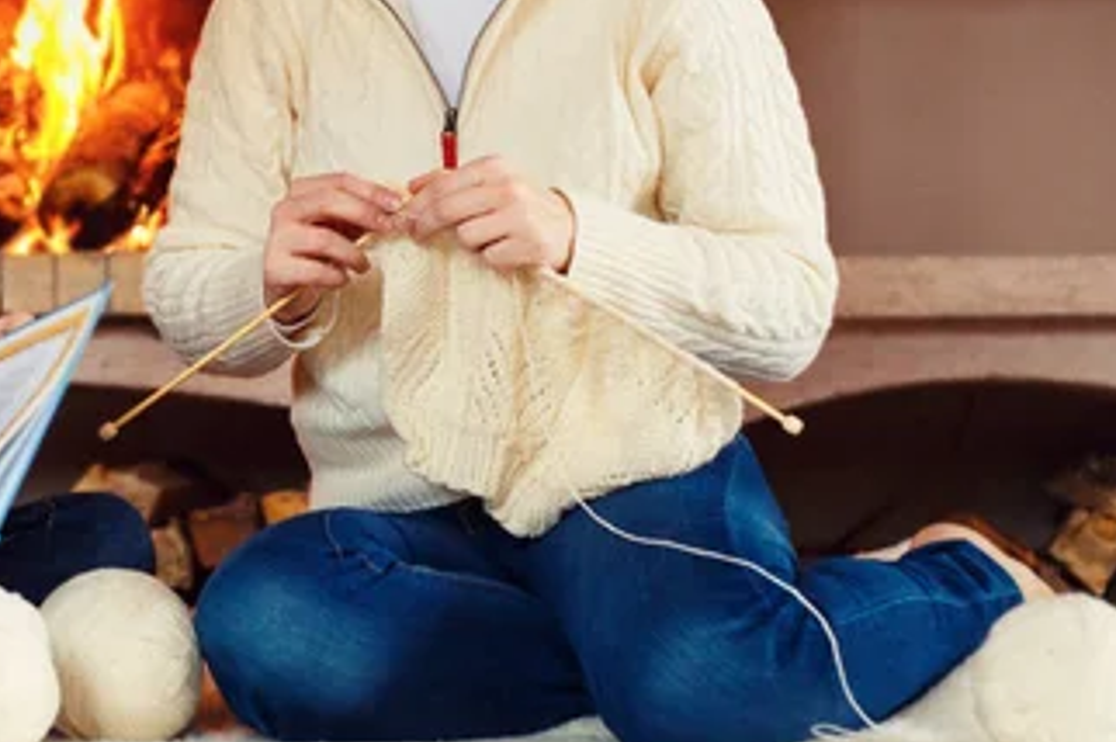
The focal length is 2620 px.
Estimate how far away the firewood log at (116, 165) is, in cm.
253.3
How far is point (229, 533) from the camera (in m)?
2.490
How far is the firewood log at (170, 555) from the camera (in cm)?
248.9
